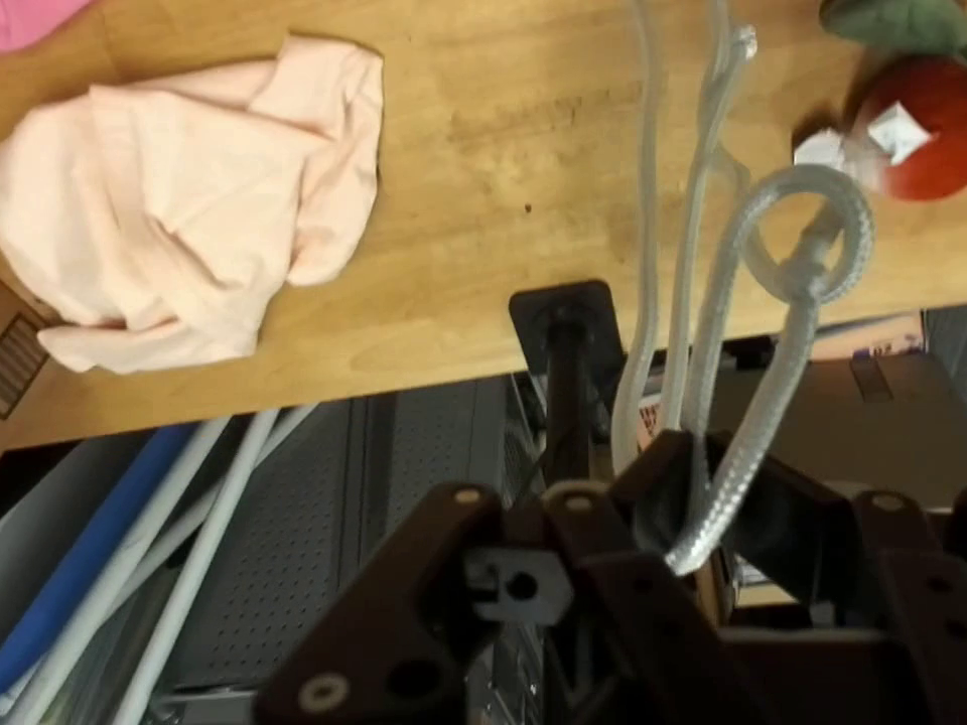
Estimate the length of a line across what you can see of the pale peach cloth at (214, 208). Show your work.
Real size ≈ 24.6 cm
Endpoints: (8, 262), (377, 167)
Size in pixels = √((377 - 8)² + (262 - 167)²) = 381 px
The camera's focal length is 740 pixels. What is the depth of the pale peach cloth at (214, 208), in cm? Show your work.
Distance = focal length × real size / size in pixels = 740 × 24.6 / 381 = 47.8 cm
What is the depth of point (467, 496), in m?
0.121
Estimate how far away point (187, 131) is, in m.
0.419
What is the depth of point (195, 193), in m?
0.438
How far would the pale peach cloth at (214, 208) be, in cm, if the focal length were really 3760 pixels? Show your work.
Distance = focal length × real size / size in pixels = 3760 × 24.6 / 381 = 242.8 cm
